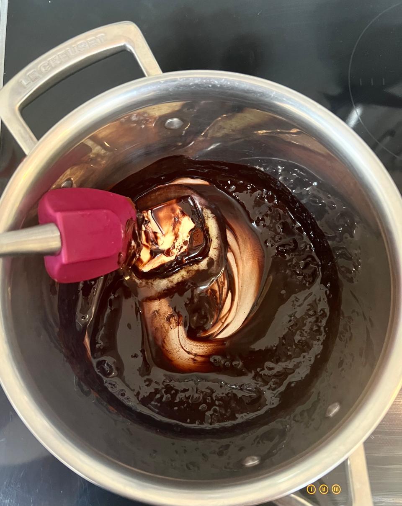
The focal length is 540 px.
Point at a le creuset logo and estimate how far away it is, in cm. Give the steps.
Location: (60, 58)
Edge pixels: (19, 82), (104, 33)
Size in pixels = sqrt((104 - 19)**2 + (82 - 33)**2) = 98 px
Physical size ~ 5.5 cm
Distance = focal length * physical size / size in pixels = 540 * 5.5 / 98 = 30.3 cm
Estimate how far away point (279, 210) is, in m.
0.374
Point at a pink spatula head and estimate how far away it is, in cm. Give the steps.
Location: (87, 231)
Edge pixels: (77, 280), (95, 190)
Size in pixels = sqrt((95 - 77)**2 + (280 - 190)**2) = 92 px
Physical size ~ 5.2 cm
Distance = focal length * physical size / size in pixels = 540 * 5.2 / 92 = 30.5 cm
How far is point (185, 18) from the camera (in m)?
0.417
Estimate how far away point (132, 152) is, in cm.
35.5
